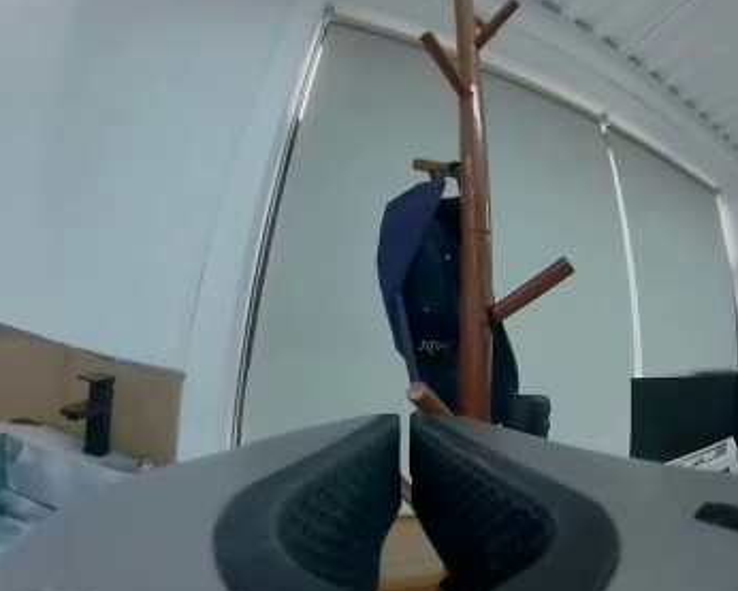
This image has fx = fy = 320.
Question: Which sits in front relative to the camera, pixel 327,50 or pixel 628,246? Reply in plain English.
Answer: Pixel 327,50 is closer.

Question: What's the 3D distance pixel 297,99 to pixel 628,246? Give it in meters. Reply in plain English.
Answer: Looks like 1.94m.

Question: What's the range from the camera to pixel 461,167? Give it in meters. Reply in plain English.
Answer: It's about 0.35m away.

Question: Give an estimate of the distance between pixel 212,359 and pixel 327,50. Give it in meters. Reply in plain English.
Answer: It comes to 1.45m.

